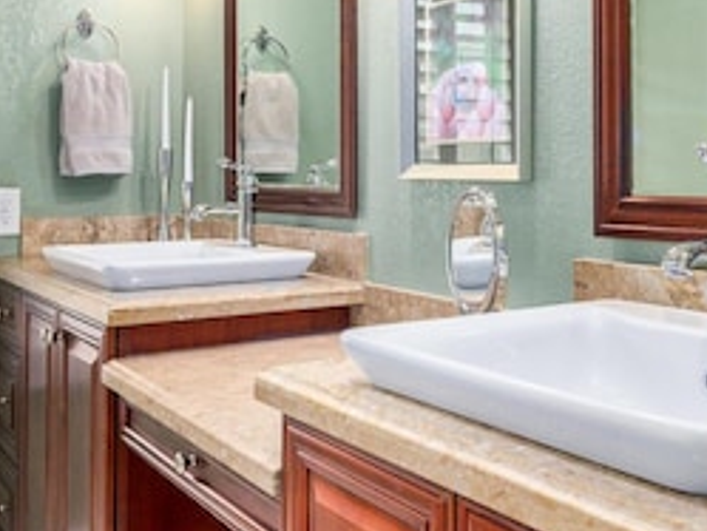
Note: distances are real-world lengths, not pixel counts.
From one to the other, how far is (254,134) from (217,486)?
121 centimetres

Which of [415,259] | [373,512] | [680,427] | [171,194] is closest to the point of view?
[680,427]

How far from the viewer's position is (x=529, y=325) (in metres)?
1.16

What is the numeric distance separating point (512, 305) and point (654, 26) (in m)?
0.55

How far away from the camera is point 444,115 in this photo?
5.61 ft

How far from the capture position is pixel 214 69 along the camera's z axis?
254 centimetres

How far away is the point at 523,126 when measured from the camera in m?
1.54

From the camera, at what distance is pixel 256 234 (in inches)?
93.3

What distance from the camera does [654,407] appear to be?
1.15 meters

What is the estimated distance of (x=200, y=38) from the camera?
2628 millimetres

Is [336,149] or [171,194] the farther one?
[171,194]

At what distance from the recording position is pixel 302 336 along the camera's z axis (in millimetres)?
1869

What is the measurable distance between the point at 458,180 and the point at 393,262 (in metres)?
0.28

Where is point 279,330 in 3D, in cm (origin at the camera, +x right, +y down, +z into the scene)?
(-16, 13, 184)

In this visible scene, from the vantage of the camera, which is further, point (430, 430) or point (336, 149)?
point (336, 149)

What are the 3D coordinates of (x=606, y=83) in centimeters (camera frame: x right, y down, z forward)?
(41, -30, 140)

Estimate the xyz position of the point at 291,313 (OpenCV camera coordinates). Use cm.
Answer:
(-13, 10, 185)

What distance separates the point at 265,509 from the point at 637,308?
590mm

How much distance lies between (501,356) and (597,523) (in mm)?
443

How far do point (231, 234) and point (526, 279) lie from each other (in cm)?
117

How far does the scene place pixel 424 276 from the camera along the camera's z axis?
181cm

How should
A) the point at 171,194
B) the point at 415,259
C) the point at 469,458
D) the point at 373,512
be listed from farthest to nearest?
the point at 171,194 → the point at 415,259 → the point at 373,512 → the point at 469,458

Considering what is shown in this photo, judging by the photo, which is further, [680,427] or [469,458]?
[469,458]
